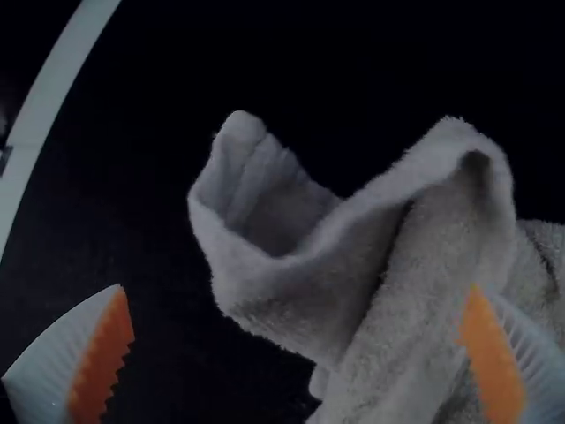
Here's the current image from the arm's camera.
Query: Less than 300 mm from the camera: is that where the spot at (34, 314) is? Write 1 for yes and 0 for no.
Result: 0
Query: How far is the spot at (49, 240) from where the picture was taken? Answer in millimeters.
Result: 390 mm
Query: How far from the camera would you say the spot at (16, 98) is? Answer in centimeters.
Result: 63.4 cm
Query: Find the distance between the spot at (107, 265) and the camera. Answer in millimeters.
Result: 332 mm
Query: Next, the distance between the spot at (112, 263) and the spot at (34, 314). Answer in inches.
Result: 4.8 in
